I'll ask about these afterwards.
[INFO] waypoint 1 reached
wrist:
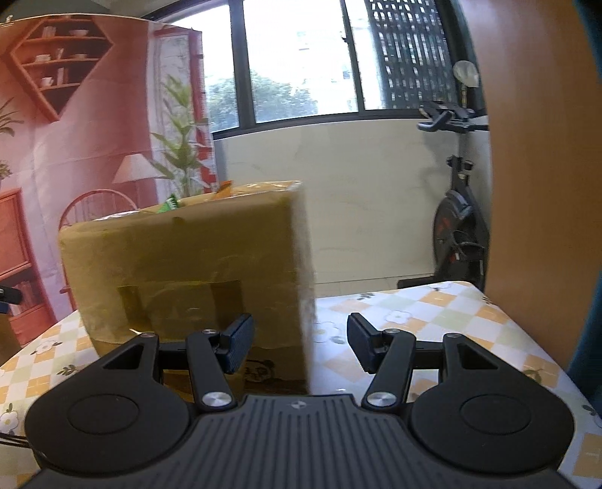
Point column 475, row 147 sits 4.1 feet from the camera.
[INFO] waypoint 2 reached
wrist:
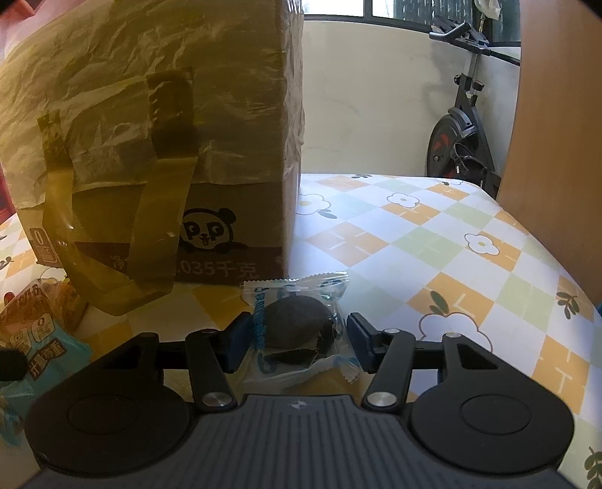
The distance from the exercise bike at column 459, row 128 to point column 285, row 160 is 3.9 feet.
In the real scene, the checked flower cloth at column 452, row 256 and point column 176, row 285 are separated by 0.8 feet, point to point.
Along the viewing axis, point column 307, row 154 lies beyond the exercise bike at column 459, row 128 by 1.9 feet.
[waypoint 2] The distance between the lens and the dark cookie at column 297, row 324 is 0.4 feet.
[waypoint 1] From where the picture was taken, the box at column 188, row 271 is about 0.8 feet away.
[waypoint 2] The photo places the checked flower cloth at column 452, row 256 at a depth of 0.8 feet.
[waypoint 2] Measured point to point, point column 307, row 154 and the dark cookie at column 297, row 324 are 5.1 feet apart.
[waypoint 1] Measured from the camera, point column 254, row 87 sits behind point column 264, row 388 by 4.5 feet.
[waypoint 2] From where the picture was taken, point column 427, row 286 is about 0.7 feet away.
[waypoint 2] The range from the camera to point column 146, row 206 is 0.5 feet.
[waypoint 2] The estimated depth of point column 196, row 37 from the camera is 0.4 feet.
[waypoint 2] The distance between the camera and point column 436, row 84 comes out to 4.1 feet.
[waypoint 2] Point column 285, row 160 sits 0.5 feet from the camera.
